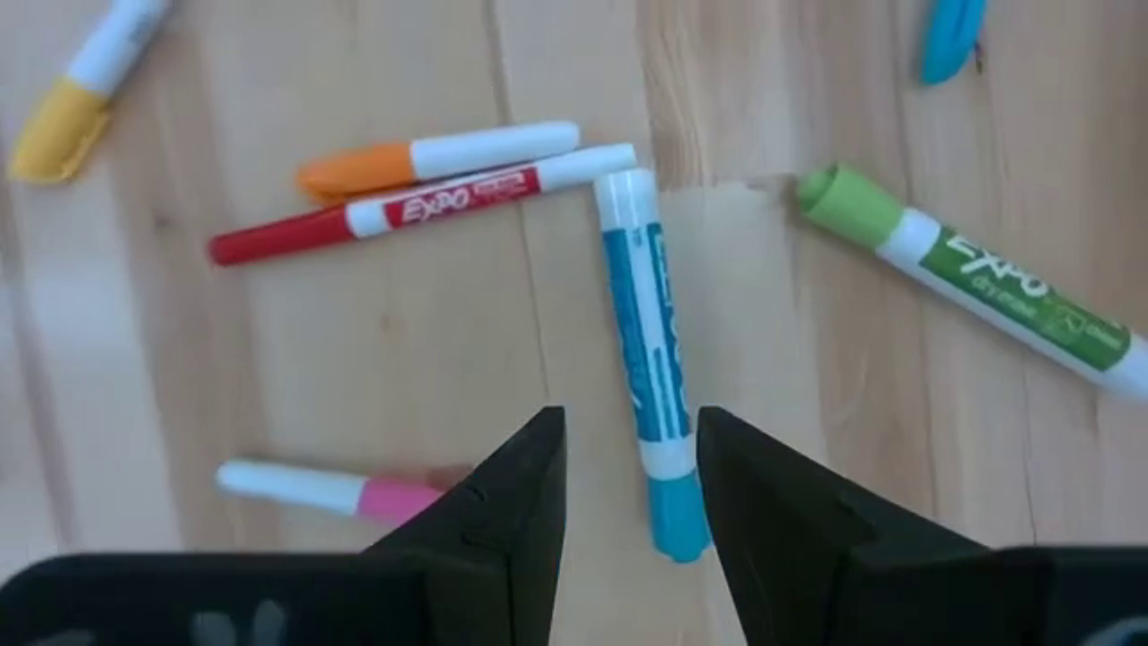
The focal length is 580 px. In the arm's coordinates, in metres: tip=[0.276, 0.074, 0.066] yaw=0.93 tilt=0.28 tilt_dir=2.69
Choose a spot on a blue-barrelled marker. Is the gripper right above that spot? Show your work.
Blue-barrelled marker: at (646, 361)
Spot straight below the gripper: (623, 369)
Gap right in the picture ≈ 0.007 m
Gap up in the picture ≈ 0.003 m
Picture right, in the arm's axes = (cos(yaw), sin(yaw)) = (cos(0.93), sin(0.93)) = (0.598, 0.802)
Picture up, in the arm's axes = (-sin(yaw), cos(yaw)) = (-0.802, 0.598)
Move = gap right × picture right + gap up × picture up = 0.007 × (0.598, 0.802) + 0.003 × (-0.802, 0.598) = (0.002, 0.007) m
Goal = tip + move = (0.276, 0.074) + (0.002, 0.007) = (0.278, 0.081) m
Length of the move = √(0.002² + 0.007²) = 0.007 m
Lined up (within 0.02 m)? 0.007 < 0.02, so yes
